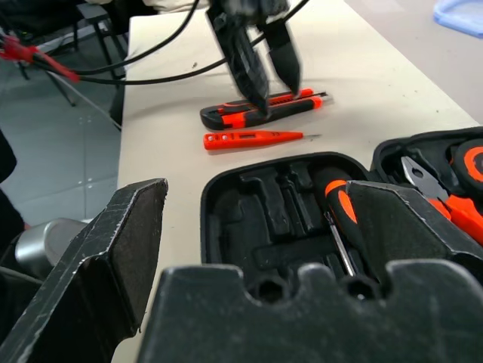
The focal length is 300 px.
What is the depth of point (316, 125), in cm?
35.0
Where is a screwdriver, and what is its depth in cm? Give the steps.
Position in the image: (245, 139)
Edge pixels: (203, 142), (318, 134)
Size in pixels = √((318 - 203)² + (142 - 134)²) = 115 px
Real size ≈ 13.0 cm
Depth = focal length × real size / size in pixels = 300 × 13.0 / 115 = 33.9 cm
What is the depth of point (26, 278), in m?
0.335
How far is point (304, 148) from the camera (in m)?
0.329
